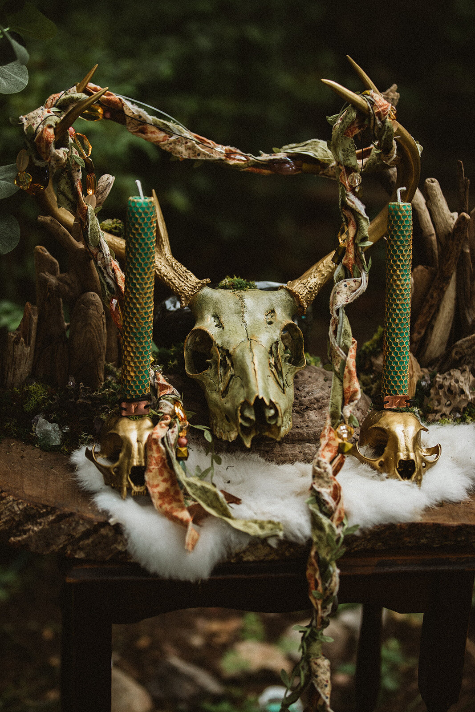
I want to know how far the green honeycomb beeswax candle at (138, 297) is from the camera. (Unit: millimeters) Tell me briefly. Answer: About 814 mm.
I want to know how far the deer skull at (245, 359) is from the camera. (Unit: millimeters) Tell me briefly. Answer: About 784 mm.
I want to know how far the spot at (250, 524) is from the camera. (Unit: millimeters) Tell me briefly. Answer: About 756 mm.
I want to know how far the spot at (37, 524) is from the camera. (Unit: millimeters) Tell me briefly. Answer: About 781 mm.
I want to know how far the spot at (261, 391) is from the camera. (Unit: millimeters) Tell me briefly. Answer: About 761 mm.
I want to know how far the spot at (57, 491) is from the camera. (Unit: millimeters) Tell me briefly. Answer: About 811 mm.
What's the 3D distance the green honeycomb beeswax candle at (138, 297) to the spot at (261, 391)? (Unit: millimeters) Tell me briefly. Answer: Roughly 141 mm in a straight line.
